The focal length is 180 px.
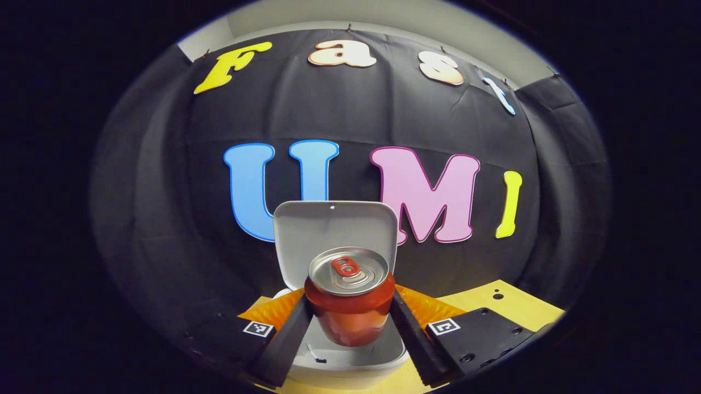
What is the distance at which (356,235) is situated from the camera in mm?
248

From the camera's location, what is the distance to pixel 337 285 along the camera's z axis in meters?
0.094

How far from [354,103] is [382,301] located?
50.3 centimetres

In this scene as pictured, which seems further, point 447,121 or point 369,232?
point 447,121

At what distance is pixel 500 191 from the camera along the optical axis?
0.457m

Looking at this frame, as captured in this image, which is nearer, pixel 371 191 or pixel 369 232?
pixel 369 232

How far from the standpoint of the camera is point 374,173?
0.449 meters

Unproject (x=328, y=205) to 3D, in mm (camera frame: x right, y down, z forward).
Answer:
(-31, 6, 239)

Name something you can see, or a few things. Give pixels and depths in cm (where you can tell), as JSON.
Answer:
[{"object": "raised lid", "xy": [335, 232], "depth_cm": 24.6}, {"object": "bin", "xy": [351, 358]}, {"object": "pop can", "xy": [349, 303], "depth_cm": 8.8}]

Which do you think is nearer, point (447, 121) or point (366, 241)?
point (366, 241)

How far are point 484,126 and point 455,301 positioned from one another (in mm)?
771

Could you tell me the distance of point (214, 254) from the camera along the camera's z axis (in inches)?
17.93

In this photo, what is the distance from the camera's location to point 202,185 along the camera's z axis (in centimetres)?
41.3

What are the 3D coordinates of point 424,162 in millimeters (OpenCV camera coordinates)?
(203, -123, 444)

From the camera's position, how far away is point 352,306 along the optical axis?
3.44 inches

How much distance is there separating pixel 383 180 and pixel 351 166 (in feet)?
0.305

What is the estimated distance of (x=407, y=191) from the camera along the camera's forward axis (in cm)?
45.3

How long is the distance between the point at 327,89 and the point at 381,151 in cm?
26.9
